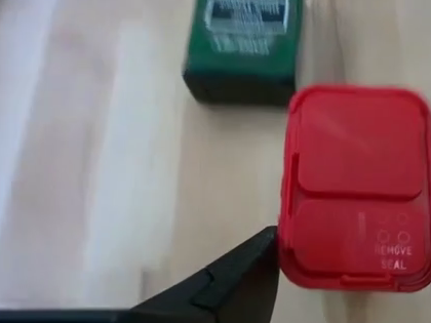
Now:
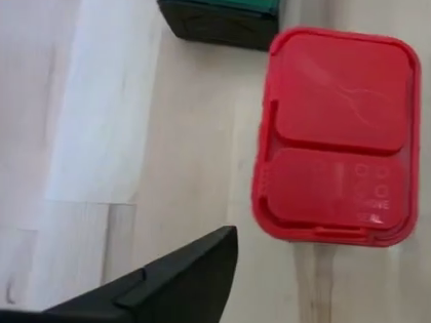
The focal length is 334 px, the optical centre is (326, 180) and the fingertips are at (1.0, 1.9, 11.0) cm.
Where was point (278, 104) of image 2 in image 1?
[299, 158]
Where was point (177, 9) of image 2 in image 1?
[200, 81]
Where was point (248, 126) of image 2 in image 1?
[271, 182]
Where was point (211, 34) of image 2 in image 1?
[232, 98]
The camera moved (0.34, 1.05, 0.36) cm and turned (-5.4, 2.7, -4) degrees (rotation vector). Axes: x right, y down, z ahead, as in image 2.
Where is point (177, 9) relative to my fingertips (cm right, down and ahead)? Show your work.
In image 1: (200, 81)
Lens distortion: small
Without the rotation = (200, 81) rotated by (5.4, -2.7, 4) degrees = (186, 34)
Parallax in y = 34 - 9 = 25 px
Pixels from centre = 34 - 180 = -146 px
Depth = (focal length * move down - pixels from centre * move ahead) / parallax = (334 * 1.05 - (-146) * 0.36) / 25 = (350.7 - (-52.56)) / 25 = 403.26 / 25 = 16.1 cm
Right of the camera = (x - centre x) * depth / focal length = (177 - 326) * 16.1 / 334 = -7.2 cm
Down from the camera = (y - centre y) * depth / focal length = (9 - 180) * 16.1 / 334 = -8.2 cm
Offset = (right, down, depth) - fingertips = (-7.2, -8.2, 16.1) - (1.0, 1.9, 11.0) = (-8.2, -10.1, 5.1) cm
Between the fingers? no
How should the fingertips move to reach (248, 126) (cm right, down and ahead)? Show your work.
In image 1: (271, 182)
Lens distortion: small
Without the rotation = (271, 182) rotated by (5.4, -2.7, 4) degrees = (256, 146)
Parallax in y = 146 - 126 = 20 px
Pixels from centre = 146 - 180 = -34 px
Depth = (focal length * move down - pixels from centre * move ahead) / parallax = (334 * 1.05 - (-34) * 0.36) / 20 = (350.7 - (-12.24)) / 20 = 362.94 / 20 = 18.1 cm
Right of the camera = (x - centre x) * depth / focal length = (248 - 326) * 18.1 / 334 = -4.2 cm
Down from the camera = (y - centre y) * depth / focal length = (126 - 180) * 18.1 / 334 = -2.9 cm
Offset = (right, down, depth) - fingertips = (-4.2, -2.9, 18.1) - (1.0, 1.9, 11.0) = (-5.2, -4.8, 7.1) cm
Between the fingers? no
